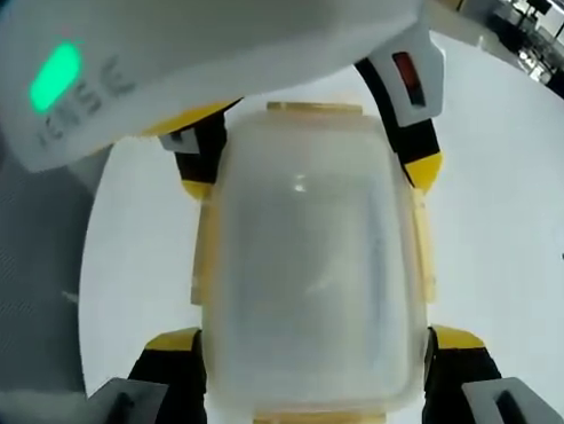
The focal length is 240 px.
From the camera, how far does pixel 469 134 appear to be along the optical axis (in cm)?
22.2

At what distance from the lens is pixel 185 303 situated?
17.1 centimetres

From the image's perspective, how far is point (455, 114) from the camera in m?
0.235

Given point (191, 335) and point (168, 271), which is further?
point (168, 271)

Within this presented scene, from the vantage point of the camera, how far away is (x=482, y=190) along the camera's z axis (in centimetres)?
19.3

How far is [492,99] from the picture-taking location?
256 mm

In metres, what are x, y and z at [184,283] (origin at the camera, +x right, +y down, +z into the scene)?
(-0.079, 0.056, 0.177)

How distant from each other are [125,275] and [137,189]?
0.084 m

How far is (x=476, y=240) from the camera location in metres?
0.174

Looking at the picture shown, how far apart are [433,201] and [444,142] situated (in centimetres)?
8.3

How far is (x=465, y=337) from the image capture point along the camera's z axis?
0.069 meters

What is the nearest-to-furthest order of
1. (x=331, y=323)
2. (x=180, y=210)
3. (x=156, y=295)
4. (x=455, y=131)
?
1. (x=331, y=323)
2. (x=156, y=295)
3. (x=180, y=210)
4. (x=455, y=131)

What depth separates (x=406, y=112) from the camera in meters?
0.072

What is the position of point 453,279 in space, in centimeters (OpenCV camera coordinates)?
(14.5, 5.8, 16.3)

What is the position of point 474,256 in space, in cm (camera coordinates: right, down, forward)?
(17.5, 4.1, 16.8)

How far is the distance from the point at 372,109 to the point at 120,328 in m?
0.334

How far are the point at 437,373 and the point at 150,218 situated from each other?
0.232 meters

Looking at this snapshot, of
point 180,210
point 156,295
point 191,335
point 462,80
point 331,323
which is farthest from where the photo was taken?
point 462,80

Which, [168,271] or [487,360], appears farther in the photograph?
[168,271]

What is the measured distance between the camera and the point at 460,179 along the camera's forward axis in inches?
7.81

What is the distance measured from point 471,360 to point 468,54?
0.568 metres

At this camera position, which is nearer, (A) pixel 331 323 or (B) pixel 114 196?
(A) pixel 331 323

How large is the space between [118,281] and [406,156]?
0.240 m
